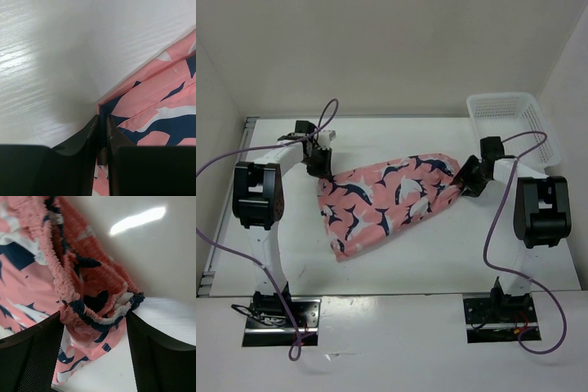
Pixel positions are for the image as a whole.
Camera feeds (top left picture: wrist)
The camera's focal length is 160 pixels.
In this picture, how far from the camera is the spot at pixel <147, 14>?
roughly 4.9 in
What is the depth value of the spot at pixel <6, 117>?
roughly 5.3 in
How far is the spot at pixel <147, 16> from me, looking through this camera?
roughly 4.9 in
